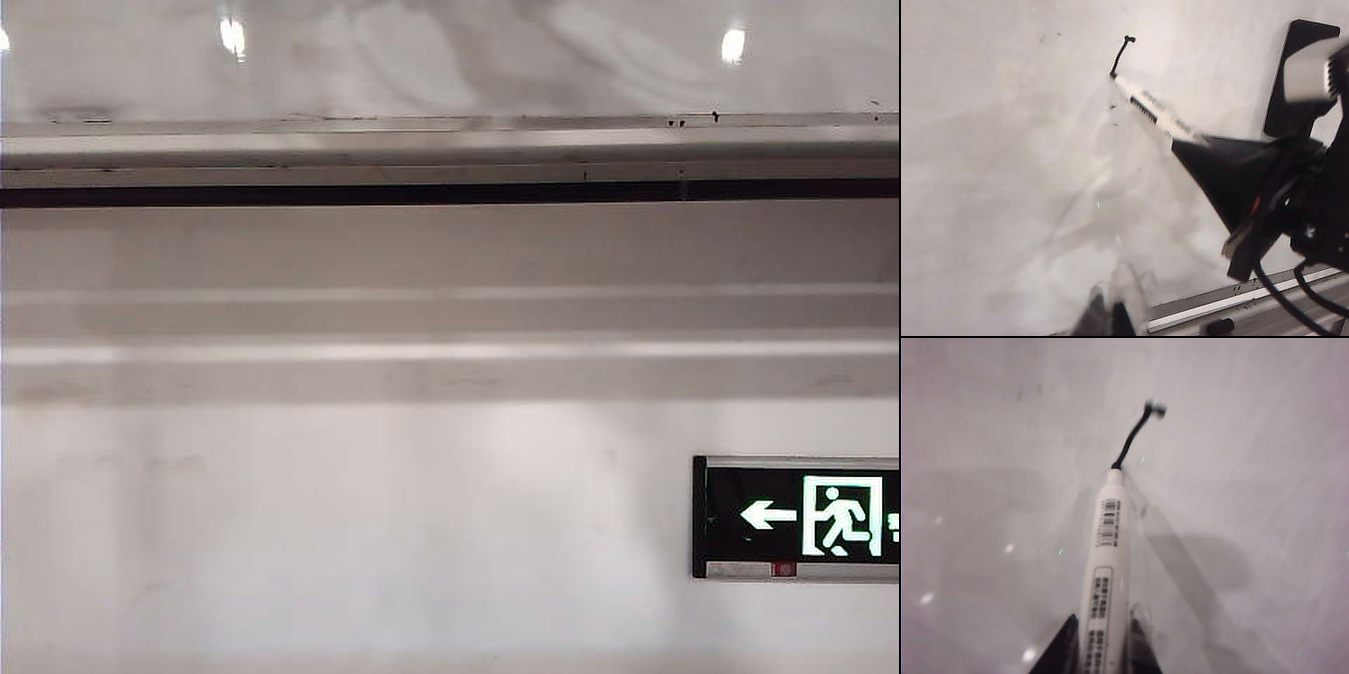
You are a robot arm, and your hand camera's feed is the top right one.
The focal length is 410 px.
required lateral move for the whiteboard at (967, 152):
left
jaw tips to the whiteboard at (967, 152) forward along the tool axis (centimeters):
18.1
